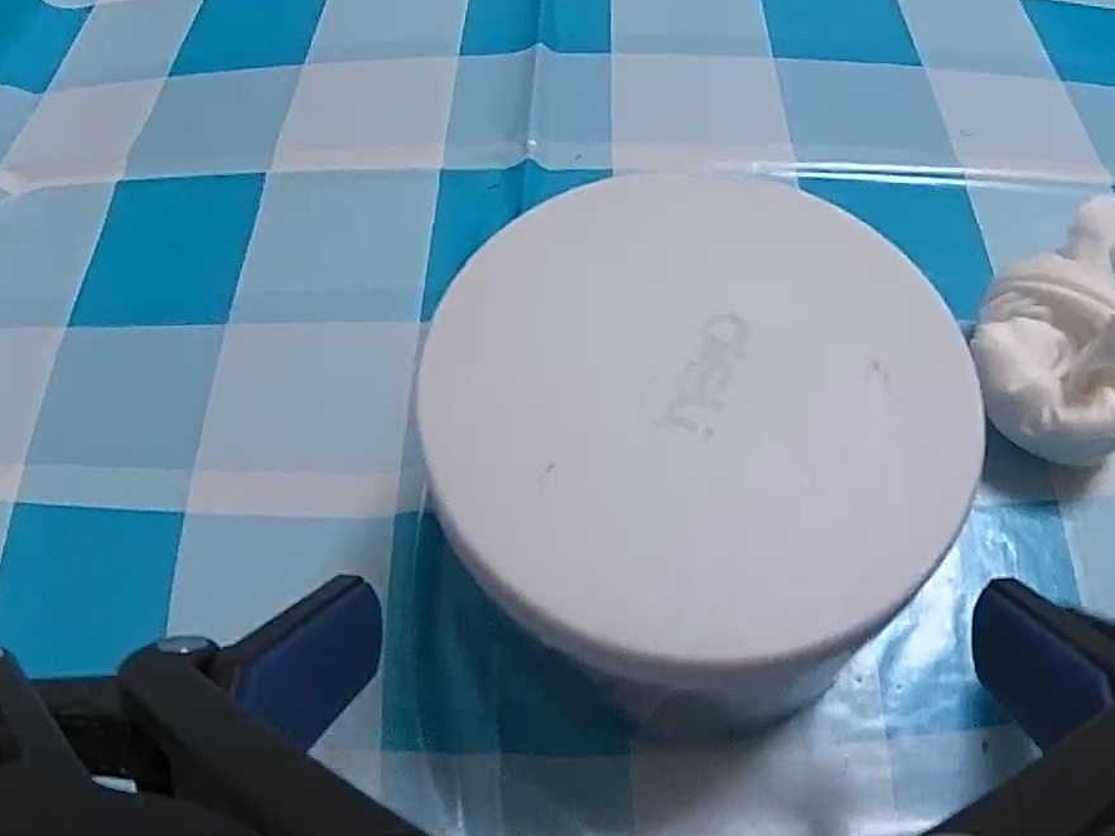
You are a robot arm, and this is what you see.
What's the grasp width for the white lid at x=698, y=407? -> 97 mm.
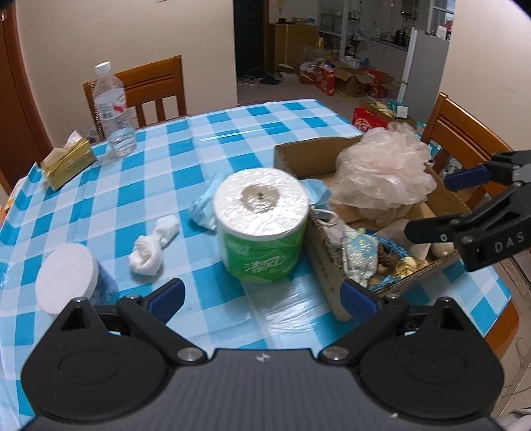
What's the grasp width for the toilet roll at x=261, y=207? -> 89 mm.
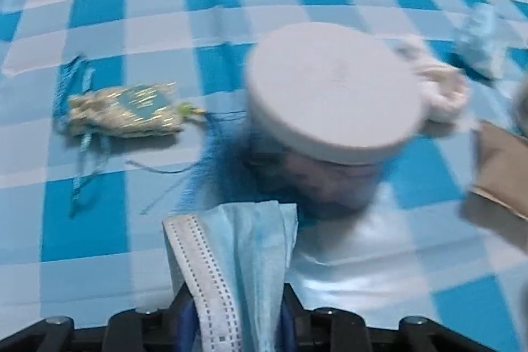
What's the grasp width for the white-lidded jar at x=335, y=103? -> 84 mm.
